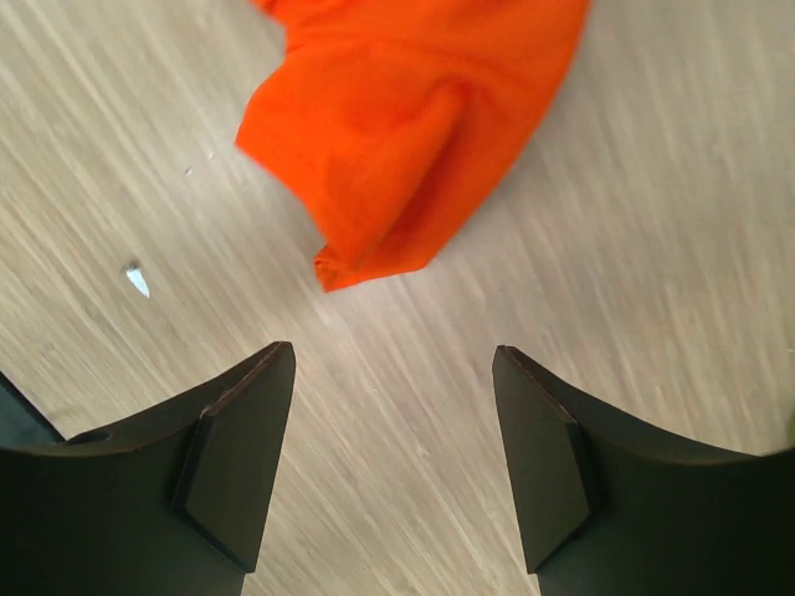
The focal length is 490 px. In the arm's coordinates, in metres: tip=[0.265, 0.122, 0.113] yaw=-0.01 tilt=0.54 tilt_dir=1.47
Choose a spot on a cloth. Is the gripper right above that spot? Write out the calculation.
Cloth: pixel (399, 108)
Where the gripper would land: (383, 275)
Error right in the image ≈ 0.006 m
Error up in the image ≈ 0.074 m
Image right, in the arm's axes = (cos(yaw), sin(yaw)) = (cos(-0.01), sin(-0.01)) = (1.000, -0.010)
Image up, in the arm's axes = (-sin(yaw), cos(yaw)) = (0.010, 1.000)
Move = error right × image right + error up × image up = 0.006 × (1.000, -0.010) + 0.074 × (0.010, 1.000) = (0.007, 0.074) m
Goal = tip + move = (0.265, 0.122) + (0.007, 0.074) = (0.272, 0.196) m
Length of the move = √(0.007² + 0.074²) = 0.074 m
Lined up (within 0.02 m)? 0.074 ≥ 0.02, so no
